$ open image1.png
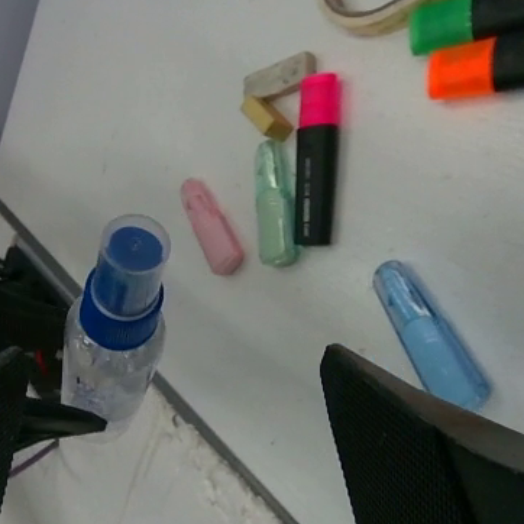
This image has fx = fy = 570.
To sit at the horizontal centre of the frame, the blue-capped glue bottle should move right.
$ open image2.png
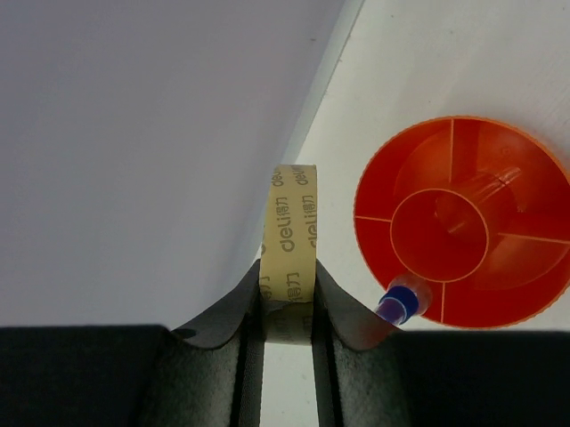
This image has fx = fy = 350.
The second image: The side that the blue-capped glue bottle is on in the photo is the right.
